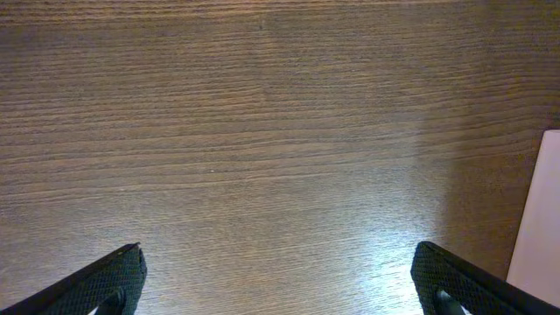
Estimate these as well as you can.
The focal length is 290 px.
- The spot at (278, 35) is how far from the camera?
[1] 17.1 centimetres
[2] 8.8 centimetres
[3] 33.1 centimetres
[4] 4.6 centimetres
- 1
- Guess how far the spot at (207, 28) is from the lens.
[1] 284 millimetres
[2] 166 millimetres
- 2
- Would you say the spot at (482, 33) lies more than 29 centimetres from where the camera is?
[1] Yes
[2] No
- 2
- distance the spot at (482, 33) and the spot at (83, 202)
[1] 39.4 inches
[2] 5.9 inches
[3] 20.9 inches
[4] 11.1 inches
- 4
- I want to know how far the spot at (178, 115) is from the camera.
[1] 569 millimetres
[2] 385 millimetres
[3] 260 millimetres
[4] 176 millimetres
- 4
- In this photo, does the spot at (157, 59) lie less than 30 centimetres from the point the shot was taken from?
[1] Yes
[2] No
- 1
